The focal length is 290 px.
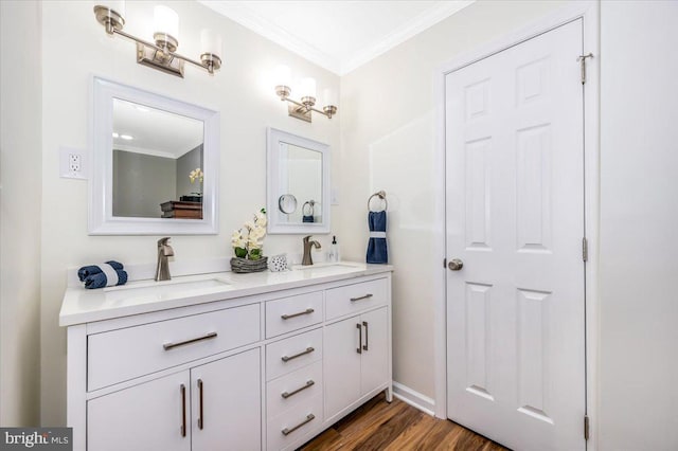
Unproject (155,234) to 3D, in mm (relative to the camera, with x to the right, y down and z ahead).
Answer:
(-933, 46, 1486)

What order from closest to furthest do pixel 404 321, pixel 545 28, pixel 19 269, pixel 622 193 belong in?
pixel 19 269, pixel 622 193, pixel 545 28, pixel 404 321

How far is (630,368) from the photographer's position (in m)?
1.17

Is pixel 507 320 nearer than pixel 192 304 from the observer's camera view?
No

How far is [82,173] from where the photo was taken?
130 centimetres

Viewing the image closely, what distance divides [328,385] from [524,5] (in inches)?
86.7

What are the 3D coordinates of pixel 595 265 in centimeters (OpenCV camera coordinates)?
(110, 17, 126)

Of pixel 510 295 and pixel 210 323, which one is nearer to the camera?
pixel 210 323

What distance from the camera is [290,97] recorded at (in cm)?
207

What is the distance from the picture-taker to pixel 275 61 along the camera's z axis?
2.01 meters

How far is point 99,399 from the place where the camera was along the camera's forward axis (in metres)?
0.91

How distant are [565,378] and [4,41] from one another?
2.29 m

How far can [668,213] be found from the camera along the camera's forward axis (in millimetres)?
1083

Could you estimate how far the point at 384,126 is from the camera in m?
2.11

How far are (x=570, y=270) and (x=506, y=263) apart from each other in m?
0.26

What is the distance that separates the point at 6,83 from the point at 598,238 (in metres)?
2.07

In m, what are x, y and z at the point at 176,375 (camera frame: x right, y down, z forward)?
(-0.59, 0.54, 1.06)

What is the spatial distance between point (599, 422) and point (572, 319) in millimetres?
428

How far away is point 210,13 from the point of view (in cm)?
170

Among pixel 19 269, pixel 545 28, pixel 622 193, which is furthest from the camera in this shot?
pixel 545 28

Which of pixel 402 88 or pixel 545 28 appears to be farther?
pixel 402 88

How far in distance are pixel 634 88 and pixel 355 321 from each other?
1.63 meters

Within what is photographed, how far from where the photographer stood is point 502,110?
5.02 feet
